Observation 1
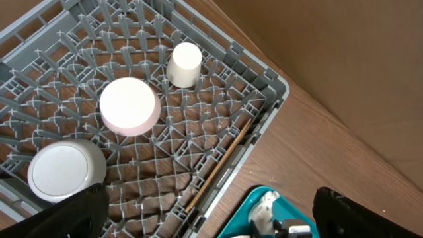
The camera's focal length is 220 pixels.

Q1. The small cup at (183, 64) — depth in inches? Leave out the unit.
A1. 16.4

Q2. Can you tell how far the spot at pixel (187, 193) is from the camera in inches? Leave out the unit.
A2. 18.1

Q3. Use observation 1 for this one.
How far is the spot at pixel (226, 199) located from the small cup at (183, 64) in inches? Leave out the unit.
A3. 12.3

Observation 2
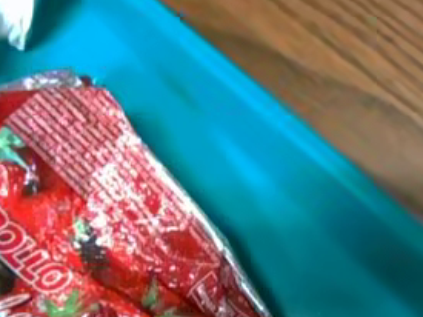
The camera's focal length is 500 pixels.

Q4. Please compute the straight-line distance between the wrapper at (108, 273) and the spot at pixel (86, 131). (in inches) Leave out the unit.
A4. 1.4

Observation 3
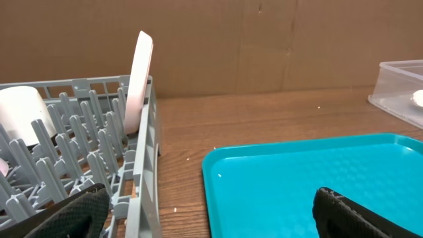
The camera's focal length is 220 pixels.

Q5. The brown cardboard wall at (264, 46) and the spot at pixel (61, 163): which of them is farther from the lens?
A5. brown cardboard wall at (264, 46)

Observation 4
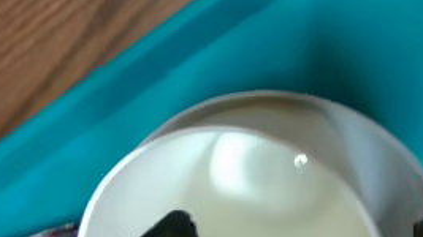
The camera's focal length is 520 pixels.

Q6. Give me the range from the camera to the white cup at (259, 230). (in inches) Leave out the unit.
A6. 7.5

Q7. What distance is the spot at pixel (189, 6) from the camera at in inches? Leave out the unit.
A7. 7.6

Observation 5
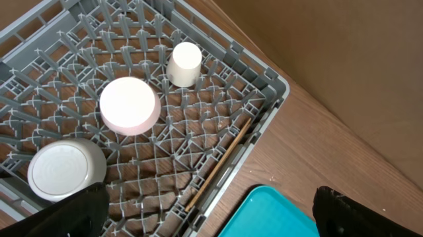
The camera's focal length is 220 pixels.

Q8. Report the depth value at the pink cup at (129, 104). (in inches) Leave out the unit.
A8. 15.7

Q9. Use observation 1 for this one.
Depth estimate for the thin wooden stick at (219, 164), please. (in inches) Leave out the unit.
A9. 18.9

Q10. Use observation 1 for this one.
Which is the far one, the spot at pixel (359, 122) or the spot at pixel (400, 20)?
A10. spot at pixel (359, 122)

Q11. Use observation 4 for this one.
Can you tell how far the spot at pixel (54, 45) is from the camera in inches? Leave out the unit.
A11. 9.1

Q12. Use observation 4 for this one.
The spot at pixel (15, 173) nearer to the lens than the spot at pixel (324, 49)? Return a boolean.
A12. false

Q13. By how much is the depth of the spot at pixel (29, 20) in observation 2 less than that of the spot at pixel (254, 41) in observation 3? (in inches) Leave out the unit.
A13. 16.0

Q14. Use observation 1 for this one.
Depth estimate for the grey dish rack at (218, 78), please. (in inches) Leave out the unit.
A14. 21.0

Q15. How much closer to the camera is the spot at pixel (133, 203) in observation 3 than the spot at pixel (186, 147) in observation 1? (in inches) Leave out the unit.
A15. 12.2

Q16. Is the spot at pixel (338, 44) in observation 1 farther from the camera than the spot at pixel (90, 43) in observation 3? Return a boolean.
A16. false

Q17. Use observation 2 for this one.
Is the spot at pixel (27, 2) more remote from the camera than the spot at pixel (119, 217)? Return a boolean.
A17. true

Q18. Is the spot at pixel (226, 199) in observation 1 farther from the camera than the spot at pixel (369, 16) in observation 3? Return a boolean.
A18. false

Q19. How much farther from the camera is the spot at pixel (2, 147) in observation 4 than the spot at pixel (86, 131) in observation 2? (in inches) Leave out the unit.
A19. 4.0

